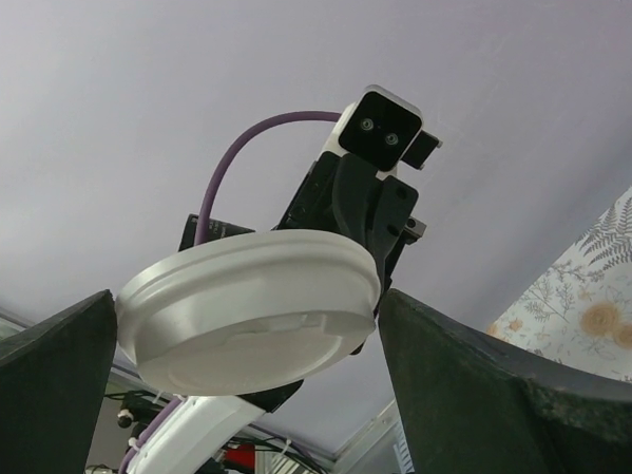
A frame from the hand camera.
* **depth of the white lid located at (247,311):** 5 inches
